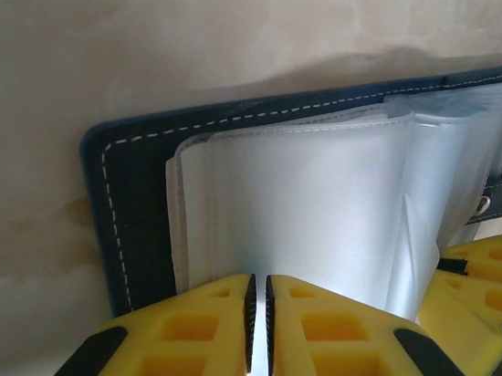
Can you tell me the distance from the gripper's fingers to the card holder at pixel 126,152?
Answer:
Looks like 5.2 cm.
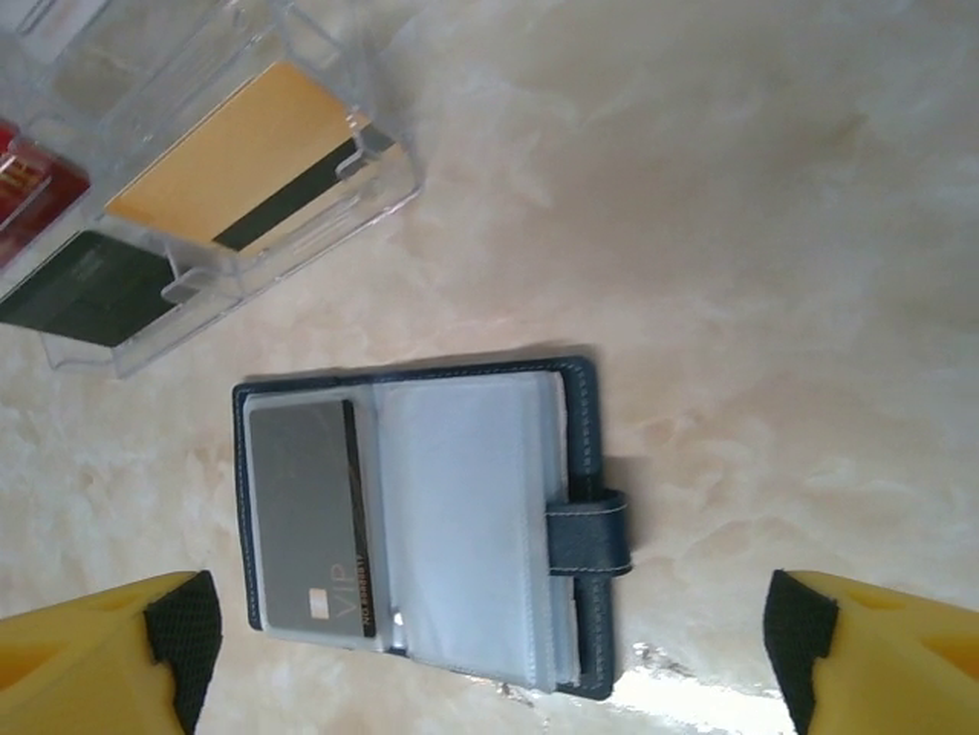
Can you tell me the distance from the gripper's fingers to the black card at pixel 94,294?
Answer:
Looks like 23.7 cm.
